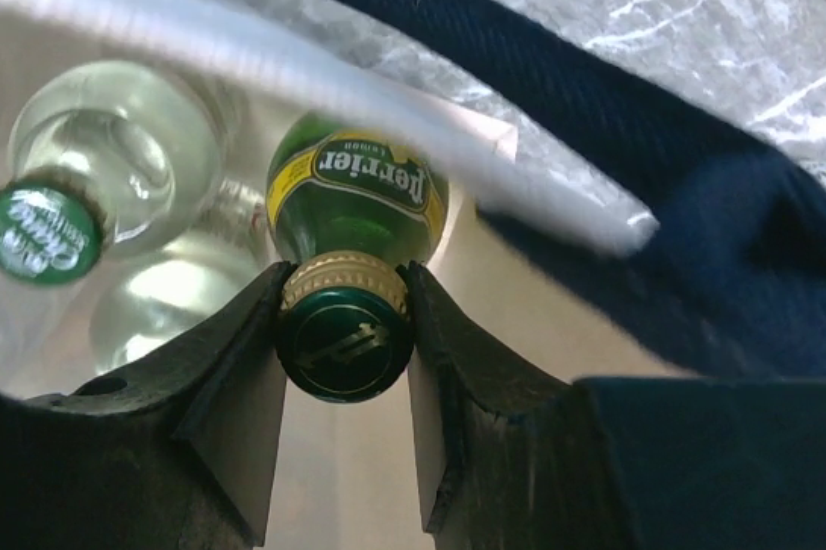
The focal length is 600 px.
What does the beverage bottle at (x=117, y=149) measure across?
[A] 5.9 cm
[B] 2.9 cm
[A] 5.9 cm
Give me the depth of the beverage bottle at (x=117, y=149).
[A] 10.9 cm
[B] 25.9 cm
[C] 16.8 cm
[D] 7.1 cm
[C] 16.8 cm
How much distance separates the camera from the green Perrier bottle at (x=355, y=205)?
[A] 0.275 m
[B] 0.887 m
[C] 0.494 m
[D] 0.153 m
[D] 0.153 m
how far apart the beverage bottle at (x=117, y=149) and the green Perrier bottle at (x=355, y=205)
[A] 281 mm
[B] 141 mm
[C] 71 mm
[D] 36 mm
[C] 71 mm
